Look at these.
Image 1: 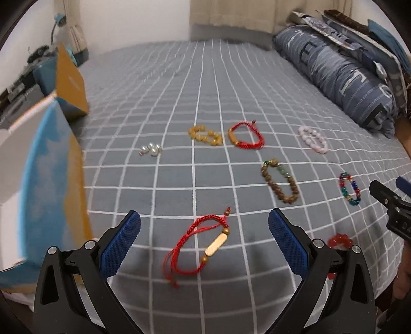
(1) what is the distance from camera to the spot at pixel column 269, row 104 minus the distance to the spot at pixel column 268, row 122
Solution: Approximately 6.5 cm.
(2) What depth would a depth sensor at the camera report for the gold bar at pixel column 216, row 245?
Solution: Approximately 14.8 cm.
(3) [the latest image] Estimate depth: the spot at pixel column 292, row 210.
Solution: Approximately 17.7 cm.
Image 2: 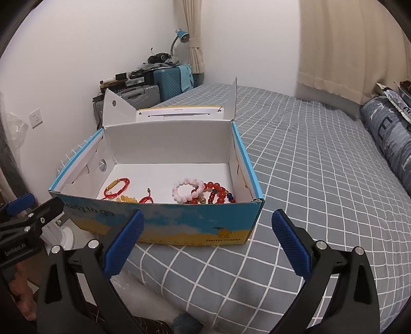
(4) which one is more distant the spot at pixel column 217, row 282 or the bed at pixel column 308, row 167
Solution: The bed at pixel column 308, row 167.
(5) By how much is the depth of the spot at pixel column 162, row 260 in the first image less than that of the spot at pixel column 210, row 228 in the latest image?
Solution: 5.8 cm.
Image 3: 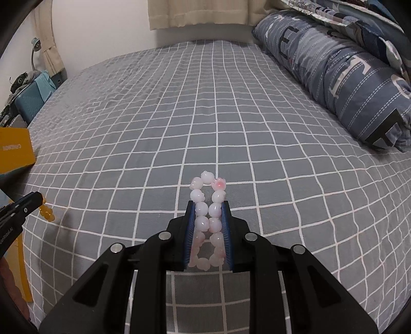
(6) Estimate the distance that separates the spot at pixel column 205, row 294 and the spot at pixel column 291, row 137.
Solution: Approximately 27.9 cm.
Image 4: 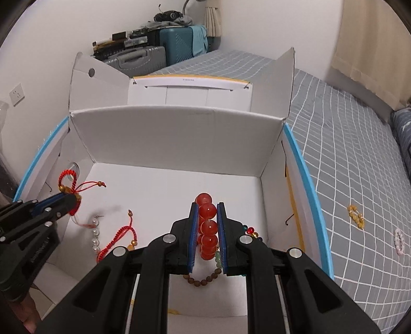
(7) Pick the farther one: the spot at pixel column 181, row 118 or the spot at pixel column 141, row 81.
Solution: The spot at pixel column 141, row 81.
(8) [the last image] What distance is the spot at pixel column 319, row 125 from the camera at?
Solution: Approximately 45.3 cm.
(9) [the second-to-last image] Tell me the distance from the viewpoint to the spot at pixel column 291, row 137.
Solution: Approximately 26.4 cm.
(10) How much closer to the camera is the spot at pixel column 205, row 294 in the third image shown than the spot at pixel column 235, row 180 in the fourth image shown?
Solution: 14.3 cm.
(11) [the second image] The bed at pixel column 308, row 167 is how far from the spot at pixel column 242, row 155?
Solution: Approximately 28.7 cm.
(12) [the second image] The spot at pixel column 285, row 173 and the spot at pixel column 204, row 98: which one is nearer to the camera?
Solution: The spot at pixel column 285, row 173.
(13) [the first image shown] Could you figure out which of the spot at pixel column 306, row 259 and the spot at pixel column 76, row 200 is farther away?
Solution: The spot at pixel column 76, row 200.
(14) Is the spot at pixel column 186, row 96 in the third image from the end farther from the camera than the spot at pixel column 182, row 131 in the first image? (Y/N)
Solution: Y.
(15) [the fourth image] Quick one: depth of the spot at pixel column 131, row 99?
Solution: Approximately 39.3 cm.
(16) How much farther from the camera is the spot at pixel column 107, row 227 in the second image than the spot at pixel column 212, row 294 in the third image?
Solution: 8.7 cm.
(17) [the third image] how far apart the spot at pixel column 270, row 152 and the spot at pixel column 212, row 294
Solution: Approximately 21.3 cm.
